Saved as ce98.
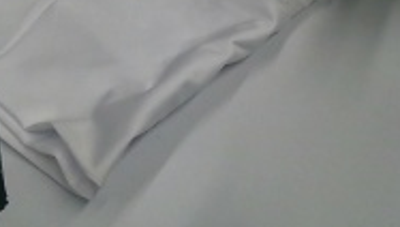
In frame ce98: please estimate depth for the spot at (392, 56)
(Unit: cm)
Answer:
Looking through the camera, the spot at (392, 56) is about 31.9 centimeters away.
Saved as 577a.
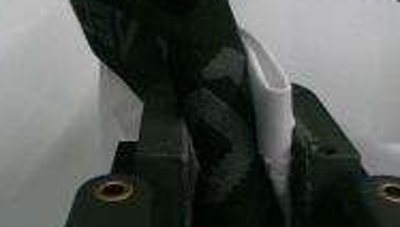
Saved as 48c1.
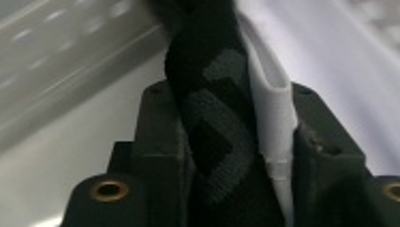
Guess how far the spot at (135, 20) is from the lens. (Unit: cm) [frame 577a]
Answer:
The spot at (135, 20) is at a depth of 10.7 centimeters.
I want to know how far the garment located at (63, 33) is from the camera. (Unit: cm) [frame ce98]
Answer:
The estimated depth of the garment located at (63, 33) from the camera is 27.3 centimeters.
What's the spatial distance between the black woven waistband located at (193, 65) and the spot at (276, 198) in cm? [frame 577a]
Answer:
The 3D distance between the black woven waistband located at (193, 65) and the spot at (276, 198) comes to 3.0 centimeters.
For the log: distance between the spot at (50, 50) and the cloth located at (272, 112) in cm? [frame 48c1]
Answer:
A string stretched from the spot at (50, 50) to the cloth located at (272, 112) would measure 13.6 centimeters.
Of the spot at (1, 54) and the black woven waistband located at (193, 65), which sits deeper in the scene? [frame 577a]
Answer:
Comparing the spot at (1, 54) with the black woven waistband located at (193, 65), the object at greater depth is the spot at (1, 54).
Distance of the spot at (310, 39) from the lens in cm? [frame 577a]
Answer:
The camera depth at the spot at (310, 39) is 39.8 centimeters.
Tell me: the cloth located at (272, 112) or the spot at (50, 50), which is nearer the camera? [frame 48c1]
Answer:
In the comparison between the cloth located at (272, 112) and the spot at (50, 50), the closer to the camera is the cloth located at (272, 112).
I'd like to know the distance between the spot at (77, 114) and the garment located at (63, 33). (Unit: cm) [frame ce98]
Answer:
The segment joining the spot at (77, 114) and the garment located at (63, 33) has a length of 6.3 centimeters.
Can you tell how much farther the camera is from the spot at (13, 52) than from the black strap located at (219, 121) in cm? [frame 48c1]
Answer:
The front-to-back separation from the black strap located at (219, 121) back to the spot at (13, 52) is 9.4 centimeters.
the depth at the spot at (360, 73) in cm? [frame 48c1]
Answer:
The spot at (360, 73) is at a depth of 20.9 centimeters.
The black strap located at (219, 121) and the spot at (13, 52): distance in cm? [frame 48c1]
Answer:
The actual distance between the black strap located at (219, 121) and the spot at (13, 52) is close to 12.5 centimeters.
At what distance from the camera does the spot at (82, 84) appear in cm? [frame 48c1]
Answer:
The camera's distance to the spot at (82, 84) comes out to 22.2 centimeters.
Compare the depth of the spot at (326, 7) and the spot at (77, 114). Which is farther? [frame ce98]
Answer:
Between the spot at (326, 7) and the spot at (77, 114), the more distant from the lens is the spot at (326, 7).
